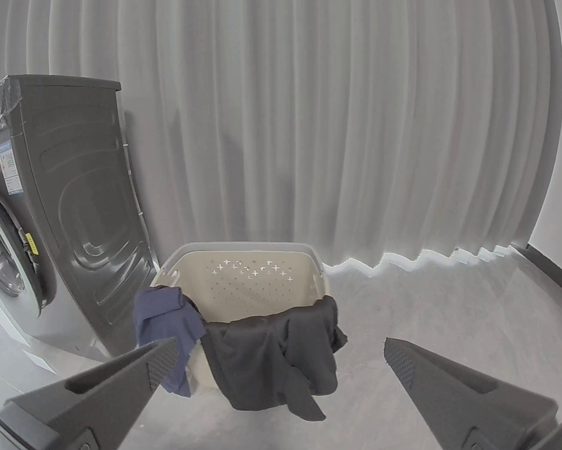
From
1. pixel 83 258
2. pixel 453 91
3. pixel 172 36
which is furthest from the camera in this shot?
pixel 453 91

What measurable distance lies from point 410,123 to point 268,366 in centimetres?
90.6

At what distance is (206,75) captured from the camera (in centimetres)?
70.5

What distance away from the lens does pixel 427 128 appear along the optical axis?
2.613 feet

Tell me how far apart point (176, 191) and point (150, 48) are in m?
0.588

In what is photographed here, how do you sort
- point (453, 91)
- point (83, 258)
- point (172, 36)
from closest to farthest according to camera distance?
point (83, 258)
point (172, 36)
point (453, 91)

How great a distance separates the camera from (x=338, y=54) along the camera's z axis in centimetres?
66.5

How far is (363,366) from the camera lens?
59.3cm

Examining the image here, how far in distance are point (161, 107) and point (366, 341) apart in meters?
1.140

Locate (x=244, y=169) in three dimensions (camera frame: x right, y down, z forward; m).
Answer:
(-0.134, -0.203, 0.802)

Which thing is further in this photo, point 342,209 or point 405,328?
point 342,209

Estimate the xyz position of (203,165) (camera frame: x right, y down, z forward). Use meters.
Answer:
(-0.300, -0.233, 0.832)

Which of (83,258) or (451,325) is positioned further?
(451,325)

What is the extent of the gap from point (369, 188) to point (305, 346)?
714 mm

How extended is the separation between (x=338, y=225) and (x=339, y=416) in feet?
2.257

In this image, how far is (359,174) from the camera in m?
0.851

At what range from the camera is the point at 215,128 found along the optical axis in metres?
0.817

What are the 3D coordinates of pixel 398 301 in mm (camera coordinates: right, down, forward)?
(484, 314, 833)

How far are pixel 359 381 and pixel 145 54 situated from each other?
1.313 m

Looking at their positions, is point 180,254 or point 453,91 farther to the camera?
point 453,91

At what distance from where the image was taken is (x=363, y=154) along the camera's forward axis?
819 millimetres

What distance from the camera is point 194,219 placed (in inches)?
34.74

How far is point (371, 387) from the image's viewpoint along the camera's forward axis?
528 millimetres
